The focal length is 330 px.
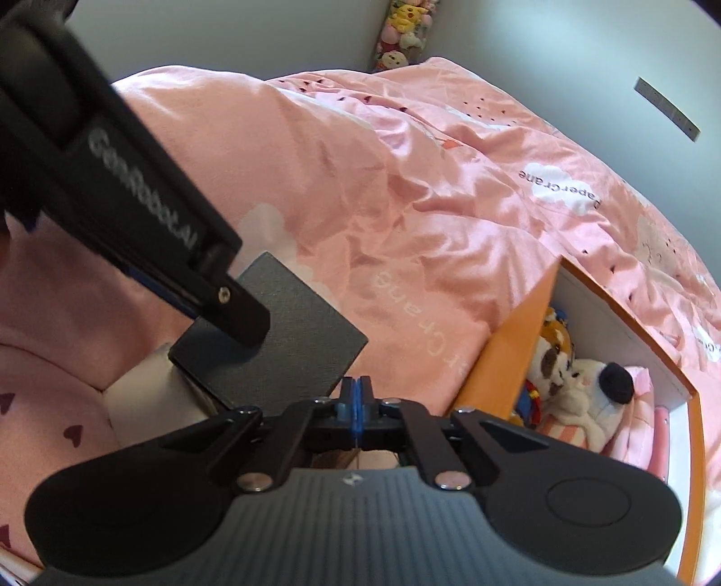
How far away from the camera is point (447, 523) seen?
4.2cm

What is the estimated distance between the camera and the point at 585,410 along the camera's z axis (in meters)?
0.202

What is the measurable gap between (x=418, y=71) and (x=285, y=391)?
3.215 ft

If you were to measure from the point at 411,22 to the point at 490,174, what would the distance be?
1.647 metres

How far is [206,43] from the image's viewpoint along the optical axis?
94.7 cm

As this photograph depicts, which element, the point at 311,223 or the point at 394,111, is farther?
the point at 394,111

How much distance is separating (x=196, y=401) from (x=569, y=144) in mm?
799

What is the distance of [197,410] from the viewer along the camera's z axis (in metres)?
0.154

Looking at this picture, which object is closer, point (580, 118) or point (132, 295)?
point (132, 295)

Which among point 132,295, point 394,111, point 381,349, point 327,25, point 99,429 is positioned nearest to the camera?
point 99,429

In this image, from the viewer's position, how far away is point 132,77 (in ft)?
0.612

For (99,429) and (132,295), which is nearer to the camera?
(99,429)

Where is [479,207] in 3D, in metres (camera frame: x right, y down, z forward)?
(0.159, -0.123, 0.398)

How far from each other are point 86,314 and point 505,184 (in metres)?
0.551

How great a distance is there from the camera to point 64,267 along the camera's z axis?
125 mm

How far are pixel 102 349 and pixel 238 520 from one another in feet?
0.545

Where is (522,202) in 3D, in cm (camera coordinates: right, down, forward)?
(25.3, -15.4, 44.8)

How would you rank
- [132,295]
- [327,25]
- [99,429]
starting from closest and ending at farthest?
[99,429] → [132,295] → [327,25]

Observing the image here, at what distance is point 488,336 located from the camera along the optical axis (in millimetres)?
309

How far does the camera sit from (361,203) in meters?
0.341

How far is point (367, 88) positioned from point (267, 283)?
0.581m

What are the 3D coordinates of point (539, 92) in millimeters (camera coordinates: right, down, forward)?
(995, -1139, 1350)

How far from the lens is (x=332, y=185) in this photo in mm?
298
